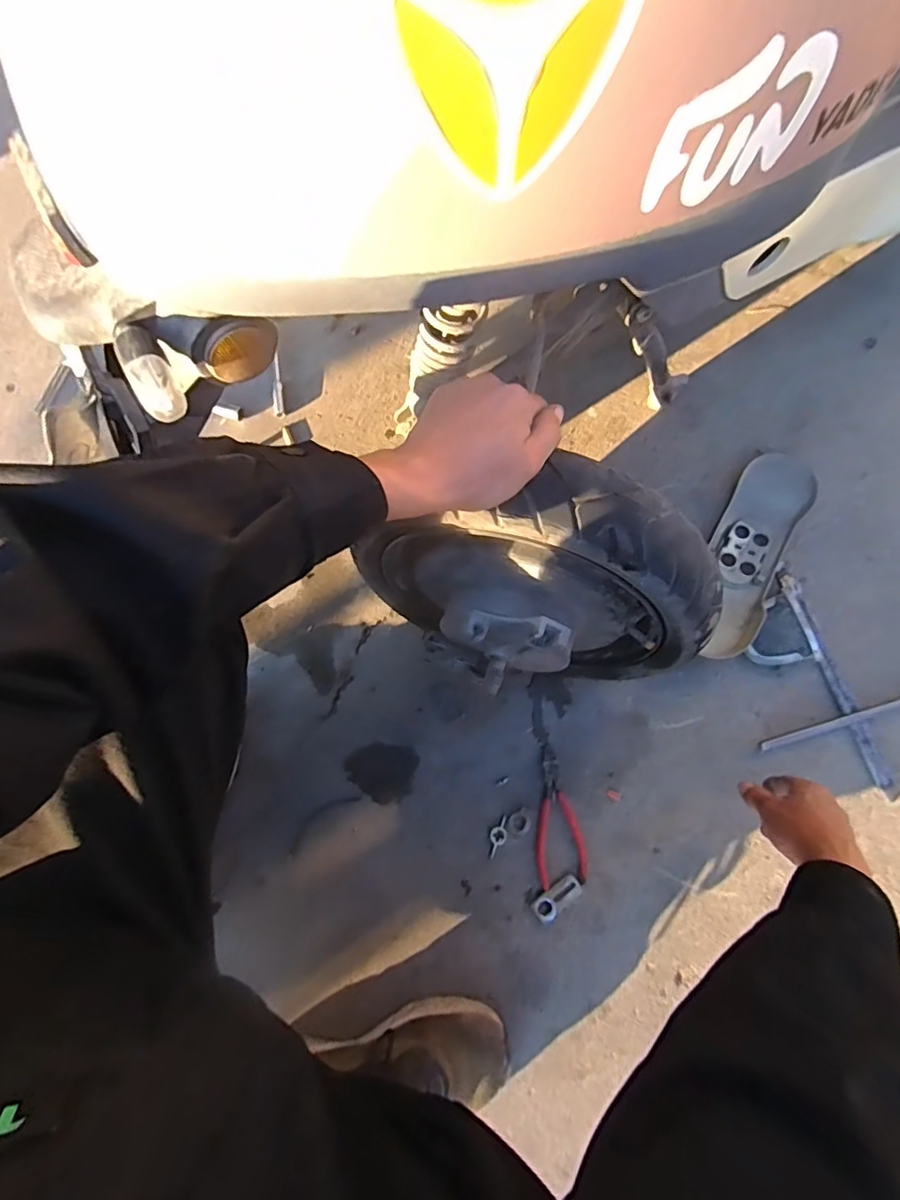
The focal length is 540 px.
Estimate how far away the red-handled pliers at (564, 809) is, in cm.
64.8
